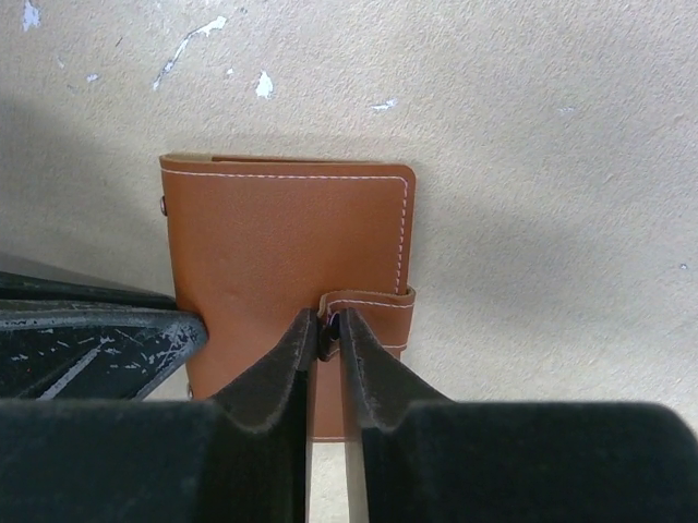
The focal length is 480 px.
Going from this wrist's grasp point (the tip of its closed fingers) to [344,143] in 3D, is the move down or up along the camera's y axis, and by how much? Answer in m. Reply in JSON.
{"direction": "up", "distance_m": 0.055}

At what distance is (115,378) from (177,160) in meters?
0.069

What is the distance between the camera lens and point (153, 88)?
5.66 inches

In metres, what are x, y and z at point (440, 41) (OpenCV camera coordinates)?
(0.026, -0.063, 0.138)

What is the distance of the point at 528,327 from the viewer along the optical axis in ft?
0.578

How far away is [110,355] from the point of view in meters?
0.134

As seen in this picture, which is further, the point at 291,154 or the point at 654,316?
the point at 654,316

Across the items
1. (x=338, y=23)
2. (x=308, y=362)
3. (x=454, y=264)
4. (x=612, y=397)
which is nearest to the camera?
(x=308, y=362)

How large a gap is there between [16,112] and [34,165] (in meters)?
0.017

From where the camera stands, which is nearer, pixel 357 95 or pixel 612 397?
pixel 357 95

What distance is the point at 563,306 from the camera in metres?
0.172

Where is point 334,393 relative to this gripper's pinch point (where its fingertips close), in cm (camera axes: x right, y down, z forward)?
(0.1, 3.0, 2.2)

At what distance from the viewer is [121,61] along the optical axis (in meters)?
0.141

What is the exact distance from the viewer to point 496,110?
146 millimetres

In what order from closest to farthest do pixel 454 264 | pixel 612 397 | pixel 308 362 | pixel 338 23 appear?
1. pixel 308 362
2. pixel 338 23
3. pixel 454 264
4. pixel 612 397

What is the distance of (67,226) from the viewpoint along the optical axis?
0.532 feet

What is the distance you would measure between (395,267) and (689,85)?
102mm

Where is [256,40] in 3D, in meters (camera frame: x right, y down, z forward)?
(-0.027, -0.065, 0.138)

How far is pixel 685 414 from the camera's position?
191 millimetres

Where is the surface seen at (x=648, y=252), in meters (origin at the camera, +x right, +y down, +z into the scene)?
(0.102, -0.003, 0.164)

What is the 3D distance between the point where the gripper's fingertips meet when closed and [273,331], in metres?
0.025

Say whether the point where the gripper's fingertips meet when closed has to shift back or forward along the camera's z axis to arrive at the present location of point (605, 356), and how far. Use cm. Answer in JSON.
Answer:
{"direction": "forward", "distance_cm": 3.2}

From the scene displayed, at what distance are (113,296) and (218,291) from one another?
34 mm

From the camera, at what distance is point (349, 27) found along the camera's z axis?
0.137m

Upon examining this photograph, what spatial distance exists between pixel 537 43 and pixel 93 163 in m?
0.143

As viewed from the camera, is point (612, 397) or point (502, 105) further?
point (612, 397)

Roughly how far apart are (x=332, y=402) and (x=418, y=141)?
0.097 metres
